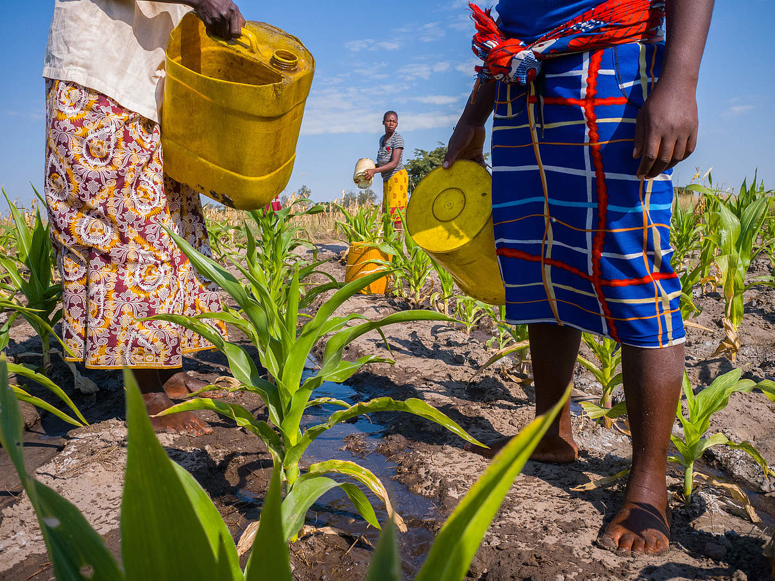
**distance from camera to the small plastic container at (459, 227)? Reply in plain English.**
5.4 feet from the camera.

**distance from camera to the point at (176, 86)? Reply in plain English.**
5.2 feet from the camera.

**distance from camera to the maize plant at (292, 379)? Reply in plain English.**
4.5 feet from the camera.

